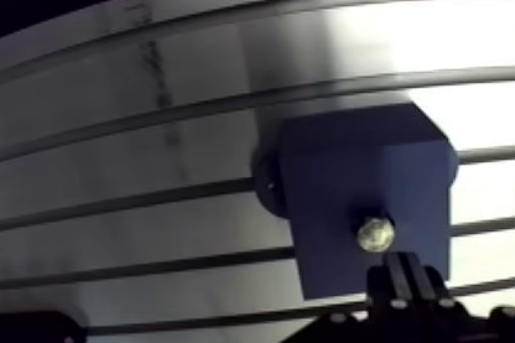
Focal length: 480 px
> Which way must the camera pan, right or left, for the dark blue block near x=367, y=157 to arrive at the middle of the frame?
Right.
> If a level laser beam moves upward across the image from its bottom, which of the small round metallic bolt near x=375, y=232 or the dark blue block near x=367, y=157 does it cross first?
The small round metallic bolt.
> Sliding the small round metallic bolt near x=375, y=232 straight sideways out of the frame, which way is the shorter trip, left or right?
Right.
